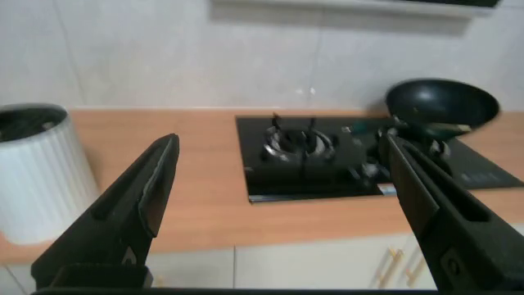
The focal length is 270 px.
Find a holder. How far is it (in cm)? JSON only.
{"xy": [37, 175], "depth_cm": 39.9}
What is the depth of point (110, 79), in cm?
85.6
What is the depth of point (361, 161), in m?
0.735
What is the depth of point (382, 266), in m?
0.641
